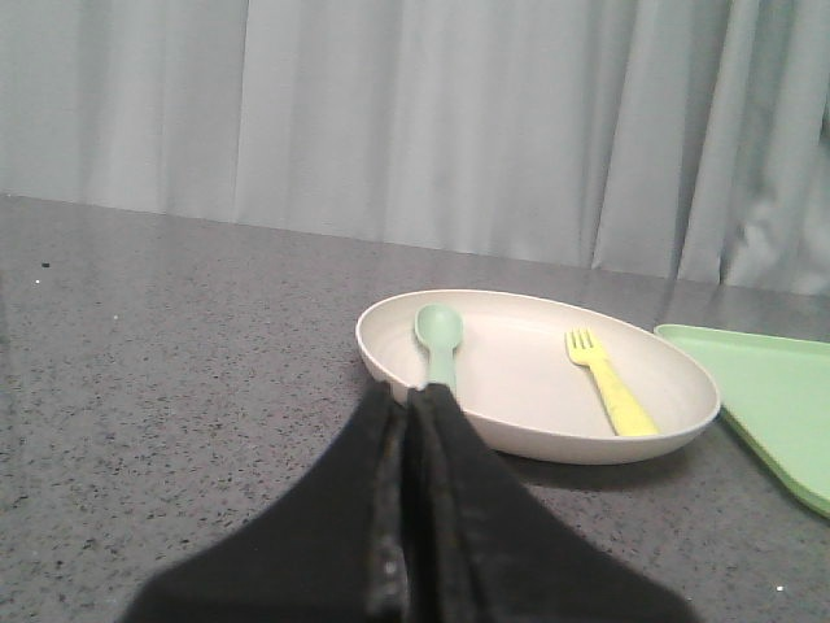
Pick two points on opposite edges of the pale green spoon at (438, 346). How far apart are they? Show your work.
Real size ≈ 2.8 cm
Edge pixels: (420, 346), (459, 346)
Size in pixels = 459 − 420 = 39 px
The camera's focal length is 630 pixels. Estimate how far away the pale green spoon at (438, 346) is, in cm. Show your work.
Depth = focal length × real size / size in pixels = 630 × 2.8 / 39 = 45.2 cm
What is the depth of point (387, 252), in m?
0.733
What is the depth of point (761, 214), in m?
0.775
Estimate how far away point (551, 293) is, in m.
0.651
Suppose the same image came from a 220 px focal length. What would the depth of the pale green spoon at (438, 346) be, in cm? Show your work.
Depth = focal length × real size / size in pixels = 220 × 2.8 / 39 = 15.8 cm
